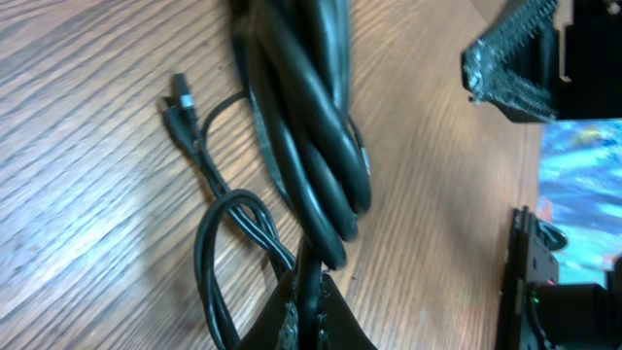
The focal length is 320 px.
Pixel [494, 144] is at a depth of 501 mm.
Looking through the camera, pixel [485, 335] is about 340 mm away.
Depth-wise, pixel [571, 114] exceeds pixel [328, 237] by 80 mm.
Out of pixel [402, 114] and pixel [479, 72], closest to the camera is pixel [479, 72].
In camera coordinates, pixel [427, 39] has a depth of 492 mm.
